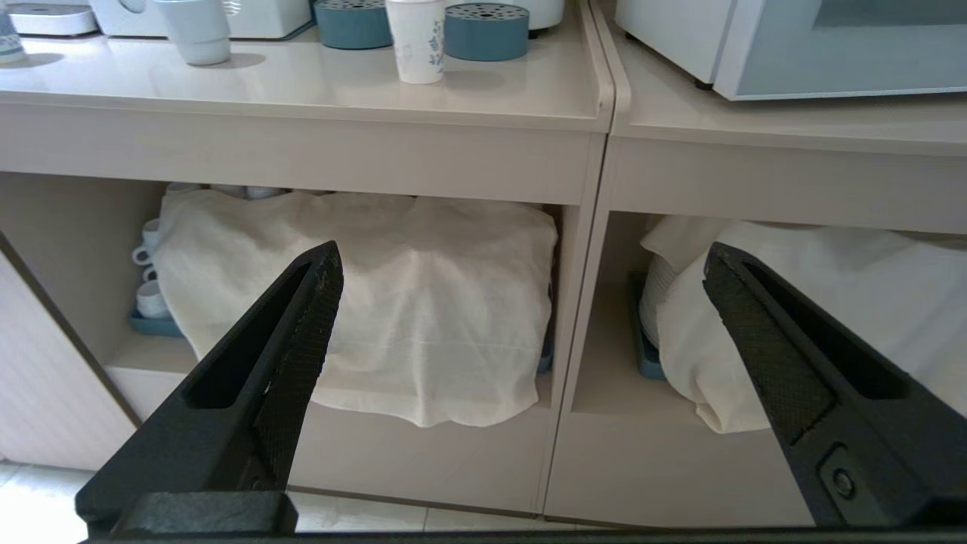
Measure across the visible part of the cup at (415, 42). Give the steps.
Actual size ≈ 5.6 cm
Opposite edges: (393, 42), (443, 42)
Apparent size = 443 - 393 = 50 px
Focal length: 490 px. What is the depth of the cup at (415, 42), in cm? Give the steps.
Depth = focal length * actual size / apparent size = 490 * 5.6 / 50 = 54.9 cm
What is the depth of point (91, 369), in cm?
85.1
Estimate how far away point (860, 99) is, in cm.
54.9
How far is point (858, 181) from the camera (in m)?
0.502
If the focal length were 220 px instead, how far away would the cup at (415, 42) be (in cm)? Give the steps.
Depth = focal length * actual size / apparent size = 220 * 5.6 / 50 = 24.6 cm
